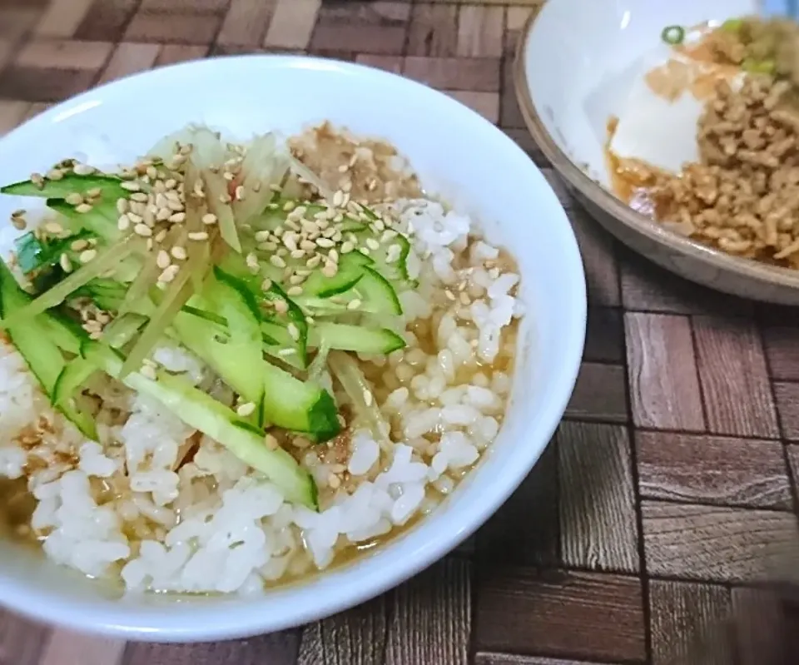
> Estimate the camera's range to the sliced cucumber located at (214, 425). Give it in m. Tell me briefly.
0.250 meters.
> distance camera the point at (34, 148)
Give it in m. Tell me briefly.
Roughly 0.306 meters.
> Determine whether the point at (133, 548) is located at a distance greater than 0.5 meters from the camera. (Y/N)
N
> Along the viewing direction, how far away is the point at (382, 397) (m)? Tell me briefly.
0.270 meters, roughly.
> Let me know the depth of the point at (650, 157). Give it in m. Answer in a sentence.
I'd estimate 0.367 meters.
